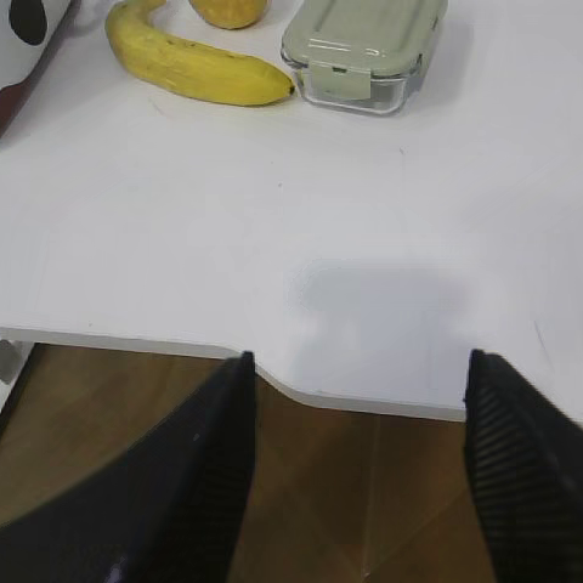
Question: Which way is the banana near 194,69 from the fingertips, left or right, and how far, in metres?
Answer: Left by 0.115 metres

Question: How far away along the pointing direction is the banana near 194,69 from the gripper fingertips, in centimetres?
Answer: About 37.5 centimetres

